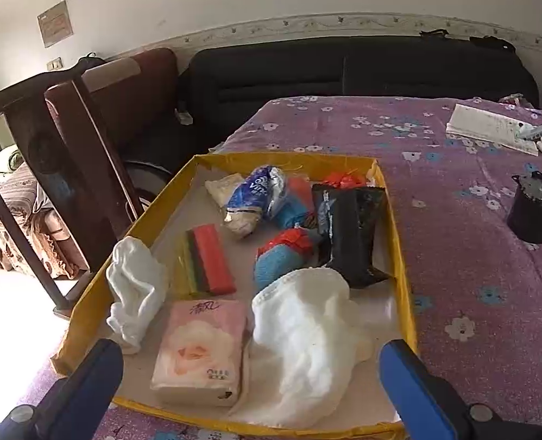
Question: Length of the straight line joining the wooden chair at [37, 166] and the yellow tray at [397, 261] in centimetres?
Answer: 75.1 cm

Question: camera to the pink tissue pack at [200, 353] distance pls
Answer in centimetres.
Answer: 19.2 cm

Question: how much behind the black packet at [349, 231] is the blue-white bag at [257, 196]
Answer in centimetres.
Answer: 6.3 cm

